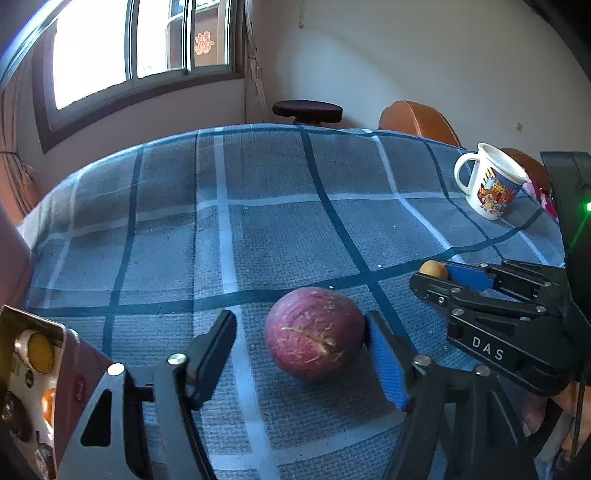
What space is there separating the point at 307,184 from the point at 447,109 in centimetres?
247.9

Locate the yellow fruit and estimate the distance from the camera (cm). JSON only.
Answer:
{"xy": [433, 268], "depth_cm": 15.6}

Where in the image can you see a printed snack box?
(33,384)

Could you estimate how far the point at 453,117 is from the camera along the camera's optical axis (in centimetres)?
162.2

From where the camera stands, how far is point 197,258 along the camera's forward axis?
0.17m

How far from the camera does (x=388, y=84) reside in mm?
1629

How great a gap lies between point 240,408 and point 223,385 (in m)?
0.02

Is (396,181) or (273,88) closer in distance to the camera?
(396,181)

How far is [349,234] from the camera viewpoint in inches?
8.09

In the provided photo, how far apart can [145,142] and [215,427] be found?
1.38m

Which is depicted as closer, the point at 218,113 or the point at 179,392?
the point at 179,392

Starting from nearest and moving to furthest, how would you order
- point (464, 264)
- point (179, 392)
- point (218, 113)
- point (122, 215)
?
point (179, 392)
point (464, 264)
point (122, 215)
point (218, 113)

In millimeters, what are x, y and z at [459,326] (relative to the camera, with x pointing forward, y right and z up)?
(90, 82, -37)

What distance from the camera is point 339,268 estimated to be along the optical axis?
0.18 m

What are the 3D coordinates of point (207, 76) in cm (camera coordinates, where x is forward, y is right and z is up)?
(121.0, -67.2, 132.7)

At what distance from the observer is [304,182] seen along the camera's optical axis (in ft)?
0.78

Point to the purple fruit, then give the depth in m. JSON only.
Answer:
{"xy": [315, 333], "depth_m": 0.090}

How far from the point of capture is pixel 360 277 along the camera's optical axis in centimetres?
17.2

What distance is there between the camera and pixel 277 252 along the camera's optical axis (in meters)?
0.18

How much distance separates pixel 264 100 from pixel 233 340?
2.38 metres
